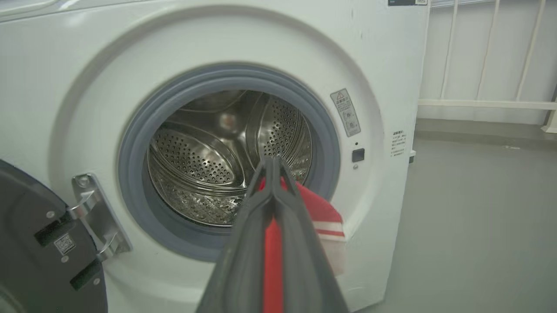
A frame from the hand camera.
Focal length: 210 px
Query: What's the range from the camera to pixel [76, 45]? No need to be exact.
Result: 21 centimetres
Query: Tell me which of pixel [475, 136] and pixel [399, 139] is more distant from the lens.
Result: Pixel [475, 136]
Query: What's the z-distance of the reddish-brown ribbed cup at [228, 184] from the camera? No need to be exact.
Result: Not in frame
